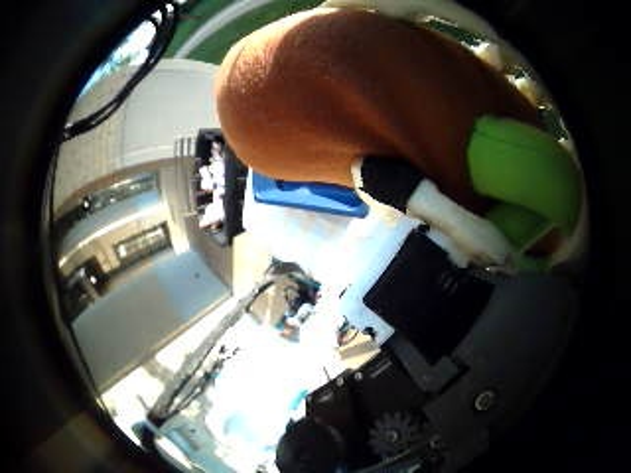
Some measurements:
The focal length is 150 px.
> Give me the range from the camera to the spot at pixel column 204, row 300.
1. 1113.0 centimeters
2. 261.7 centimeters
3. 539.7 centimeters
2
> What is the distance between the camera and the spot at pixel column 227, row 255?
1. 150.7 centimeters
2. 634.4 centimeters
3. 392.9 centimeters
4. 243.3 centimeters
4
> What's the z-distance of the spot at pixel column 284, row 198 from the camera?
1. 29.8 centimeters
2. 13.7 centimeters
1
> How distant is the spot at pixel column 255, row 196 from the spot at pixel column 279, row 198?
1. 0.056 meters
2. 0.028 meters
1
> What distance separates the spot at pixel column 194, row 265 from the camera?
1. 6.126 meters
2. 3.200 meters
2
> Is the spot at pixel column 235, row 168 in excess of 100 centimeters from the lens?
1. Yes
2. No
2
